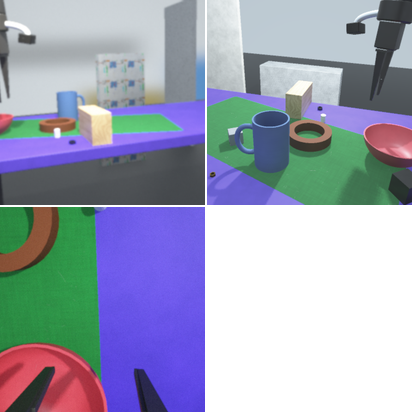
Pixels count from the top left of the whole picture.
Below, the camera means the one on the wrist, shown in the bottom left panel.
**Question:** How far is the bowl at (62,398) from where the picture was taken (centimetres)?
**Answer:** Approx. 28.2 cm

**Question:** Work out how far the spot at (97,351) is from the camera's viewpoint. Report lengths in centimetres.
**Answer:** Approx. 26.8 cm

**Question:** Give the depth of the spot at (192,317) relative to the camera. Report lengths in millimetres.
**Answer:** Approx. 248 mm

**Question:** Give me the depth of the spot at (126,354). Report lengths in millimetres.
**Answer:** Approx. 266 mm

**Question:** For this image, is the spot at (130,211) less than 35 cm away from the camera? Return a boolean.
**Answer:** True

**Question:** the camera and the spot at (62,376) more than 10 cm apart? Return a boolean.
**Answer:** True

